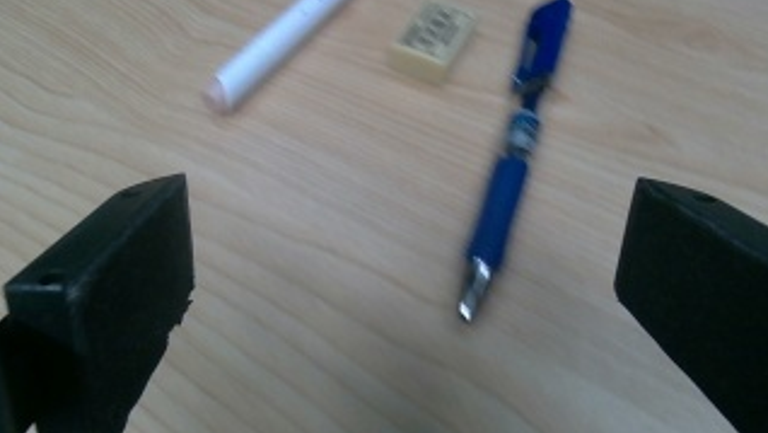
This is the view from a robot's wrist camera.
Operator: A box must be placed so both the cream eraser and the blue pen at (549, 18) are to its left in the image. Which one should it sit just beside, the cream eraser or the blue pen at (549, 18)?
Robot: the blue pen
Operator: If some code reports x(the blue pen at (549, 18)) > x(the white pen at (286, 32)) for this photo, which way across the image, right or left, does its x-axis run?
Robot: right
